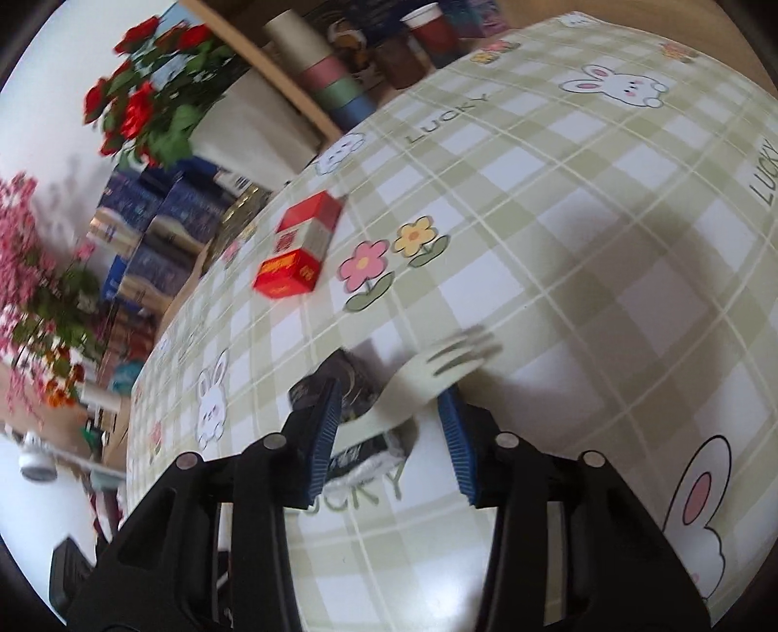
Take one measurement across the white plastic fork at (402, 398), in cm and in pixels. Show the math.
Actual size ≈ 1.8 cm
Endpoints: (389, 380), (414, 414)
Apparent size = sqrt((414 - 389)^2 + (414 - 380)^2) = 42 px
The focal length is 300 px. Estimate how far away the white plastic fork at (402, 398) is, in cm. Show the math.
Distance = focal length * actual size / apparent size = 300 * 1.8 / 42 = 12.9 cm
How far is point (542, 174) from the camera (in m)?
0.147
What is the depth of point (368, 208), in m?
0.225
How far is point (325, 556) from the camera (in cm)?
11.7
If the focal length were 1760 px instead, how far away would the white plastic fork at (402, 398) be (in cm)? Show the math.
Distance = focal length * actual size / apparent size = 1760 * 1.8 / 42 = 75.4 cm
